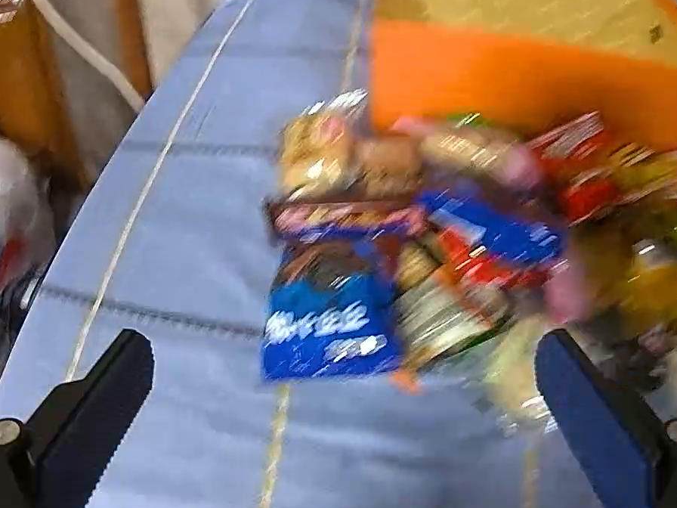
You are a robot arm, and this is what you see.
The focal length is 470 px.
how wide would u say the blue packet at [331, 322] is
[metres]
The real width of the blue packet at [331, 322] is roughly 0.070 m.
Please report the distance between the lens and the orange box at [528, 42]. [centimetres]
The orange box at [528, 42] sits 30.1 cm from the camera.
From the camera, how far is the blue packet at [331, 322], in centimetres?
From where the picture was taken, the blue packet at [331, 322] is about 24.5 cm away.
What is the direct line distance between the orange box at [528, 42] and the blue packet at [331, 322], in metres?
Straight-line distance, the orange box at [528, 42] to the blue packet at [331, 322]: 0.234 m.
